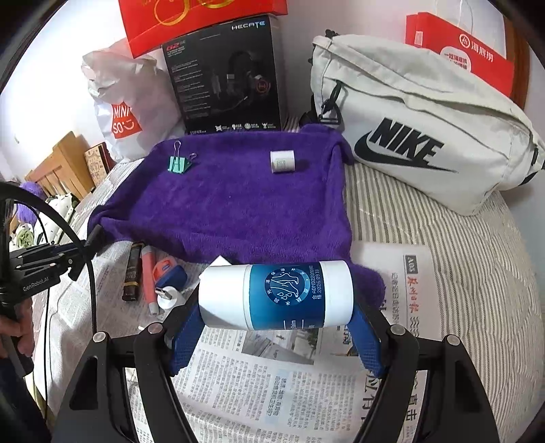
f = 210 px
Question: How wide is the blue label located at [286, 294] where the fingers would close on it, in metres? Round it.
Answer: About 0.03 metres, judging by the image.

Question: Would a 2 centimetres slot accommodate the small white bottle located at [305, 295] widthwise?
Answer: No.

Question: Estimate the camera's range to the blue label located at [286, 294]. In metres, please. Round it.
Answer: Approximately 0.09 metres.

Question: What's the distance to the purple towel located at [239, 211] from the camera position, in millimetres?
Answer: Somewhere near 245 millimetres.

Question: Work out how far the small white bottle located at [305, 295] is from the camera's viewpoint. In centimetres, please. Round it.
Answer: Looks like 9 centimetres.

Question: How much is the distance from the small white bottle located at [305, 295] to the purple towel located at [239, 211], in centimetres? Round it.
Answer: Best guess: 17 centimetres.

